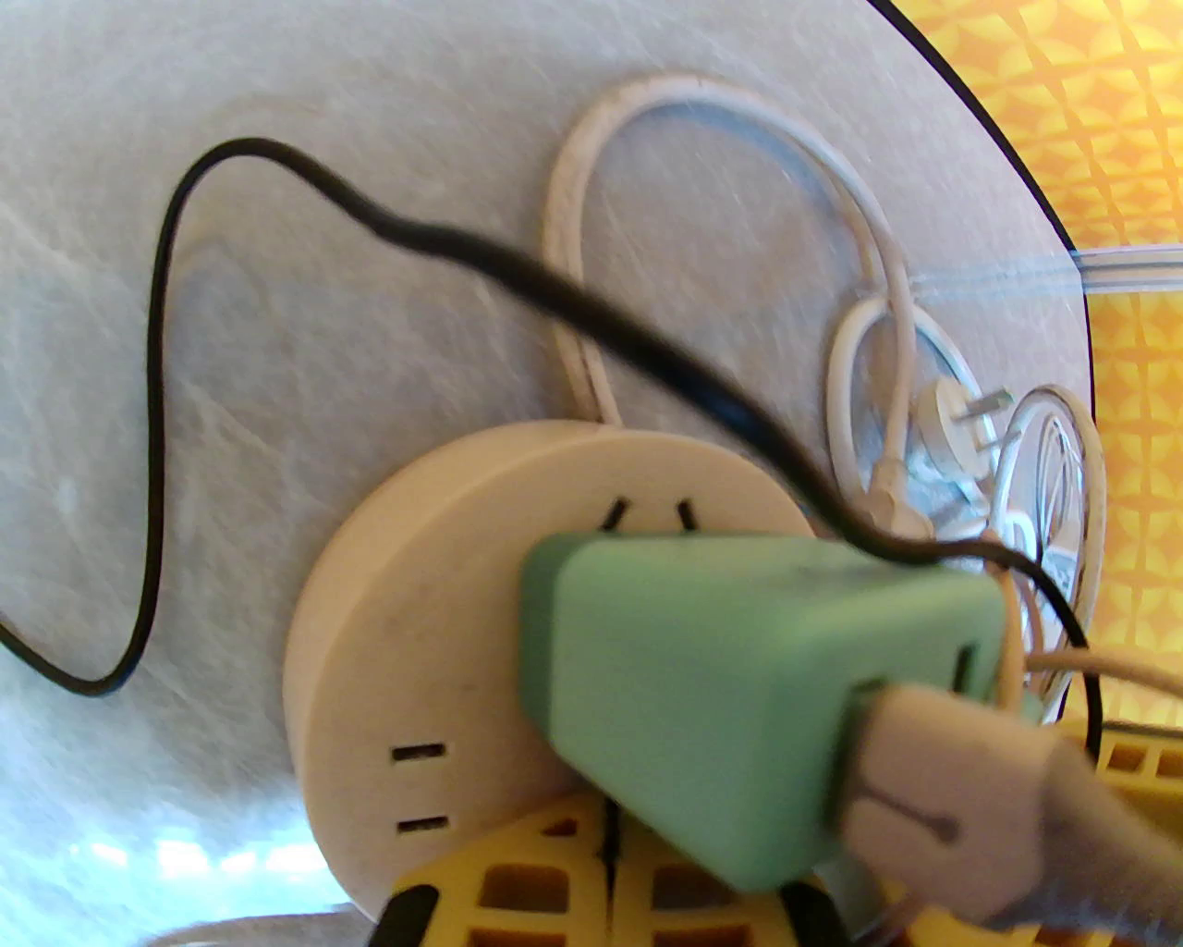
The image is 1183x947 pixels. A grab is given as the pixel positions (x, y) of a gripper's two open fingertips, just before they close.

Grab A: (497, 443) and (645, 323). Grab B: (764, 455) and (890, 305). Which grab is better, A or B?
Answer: A

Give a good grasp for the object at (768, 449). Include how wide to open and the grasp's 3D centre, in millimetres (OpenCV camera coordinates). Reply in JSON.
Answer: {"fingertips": [[513, 605], [759, 352]], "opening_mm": 50, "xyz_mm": [8, -4, 77]}

